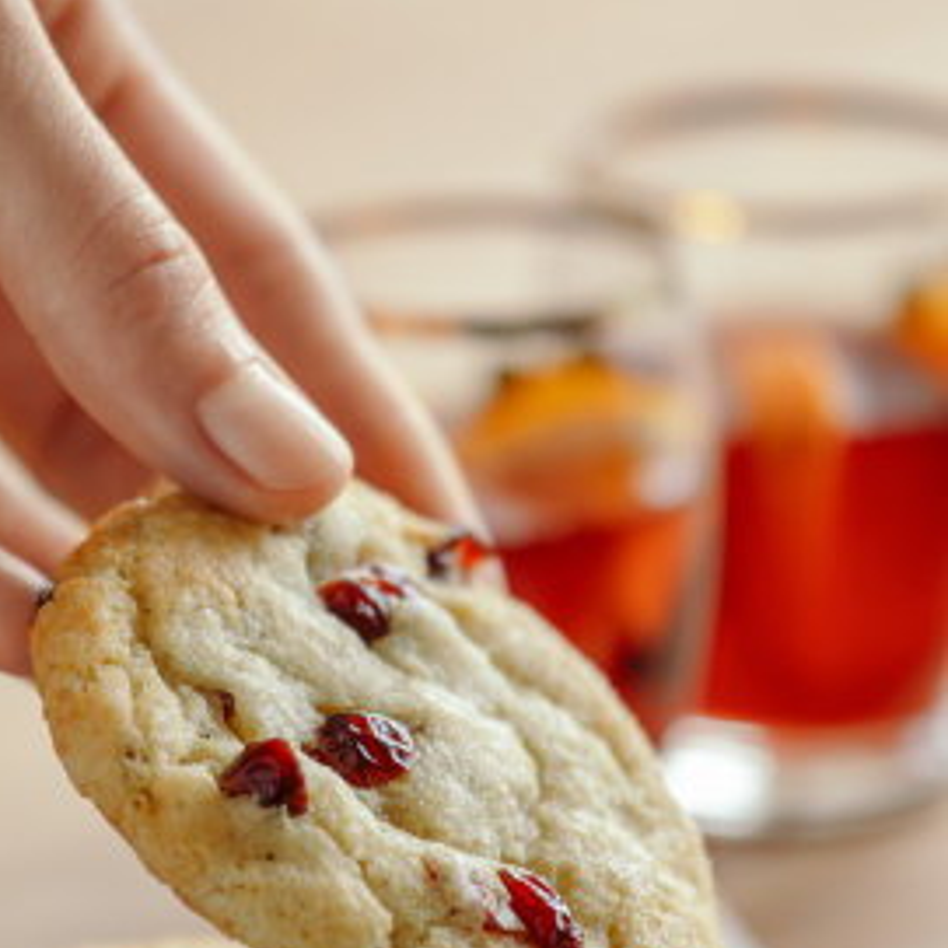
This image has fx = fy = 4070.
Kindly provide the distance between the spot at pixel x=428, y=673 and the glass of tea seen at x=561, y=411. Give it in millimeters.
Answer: approx. 100 millimeters
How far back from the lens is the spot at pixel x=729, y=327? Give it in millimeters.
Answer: approx. 608 millimeters
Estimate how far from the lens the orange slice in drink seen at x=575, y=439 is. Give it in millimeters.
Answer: approx. 563 millimeters
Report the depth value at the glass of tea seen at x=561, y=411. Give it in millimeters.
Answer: approx. 562 millimeters
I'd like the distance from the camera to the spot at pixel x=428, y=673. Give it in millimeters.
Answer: approx. 470 millimeters
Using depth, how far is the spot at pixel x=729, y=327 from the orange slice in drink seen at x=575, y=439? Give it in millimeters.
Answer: approx. 55 millimeters
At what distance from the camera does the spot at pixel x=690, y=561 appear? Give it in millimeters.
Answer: approx. 569 millimeters
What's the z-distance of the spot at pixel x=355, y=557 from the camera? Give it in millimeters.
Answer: approx. 481 millimeters
